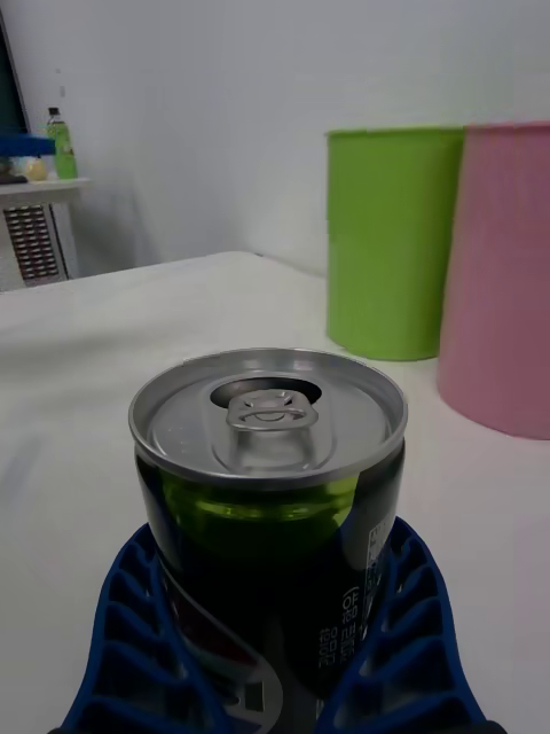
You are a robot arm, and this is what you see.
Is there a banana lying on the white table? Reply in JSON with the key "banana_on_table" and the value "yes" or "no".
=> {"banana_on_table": "no"}
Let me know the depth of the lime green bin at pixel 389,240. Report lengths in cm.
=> 42.0
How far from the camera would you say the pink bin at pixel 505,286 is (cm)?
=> 31.3
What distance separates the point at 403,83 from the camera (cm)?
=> 53.1
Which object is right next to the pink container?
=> A lime green container is right next to the pink one.
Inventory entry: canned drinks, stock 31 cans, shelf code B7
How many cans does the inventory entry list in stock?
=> The inventory entry lists 31 cans in stock.
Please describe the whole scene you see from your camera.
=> A drink can with its top opened is between your blue gripper fingers, above a white table. A green container and a pink container stand on the table to the right, near a pale wall. In the background on the left, a bottle and a few other items sit on a white surface.
